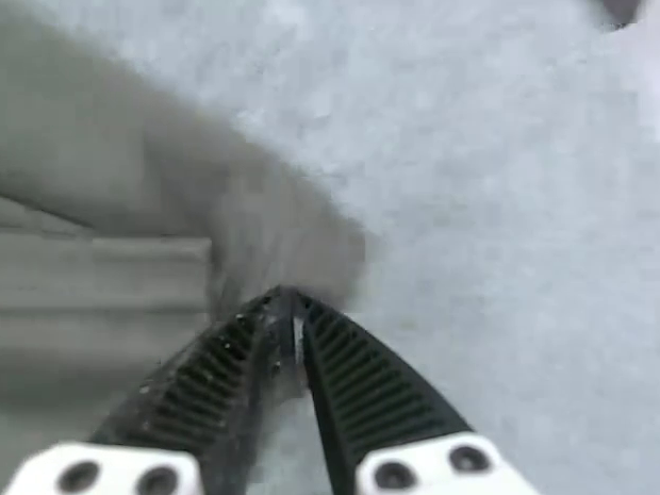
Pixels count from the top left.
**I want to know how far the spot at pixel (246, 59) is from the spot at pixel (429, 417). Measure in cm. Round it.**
roughly 12cm

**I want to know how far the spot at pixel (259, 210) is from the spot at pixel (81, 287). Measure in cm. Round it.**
roughly 6cm

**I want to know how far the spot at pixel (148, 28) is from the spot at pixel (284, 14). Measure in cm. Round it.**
roughly 4cm

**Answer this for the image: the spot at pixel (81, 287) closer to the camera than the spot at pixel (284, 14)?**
yes

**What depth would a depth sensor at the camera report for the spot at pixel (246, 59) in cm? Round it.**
roughly 15cm

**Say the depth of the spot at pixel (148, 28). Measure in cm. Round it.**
roughly 14cm

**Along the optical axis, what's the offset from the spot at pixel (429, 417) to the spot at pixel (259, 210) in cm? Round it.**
roughly 6cm

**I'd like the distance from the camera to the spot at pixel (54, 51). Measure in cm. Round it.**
roughly 13cm

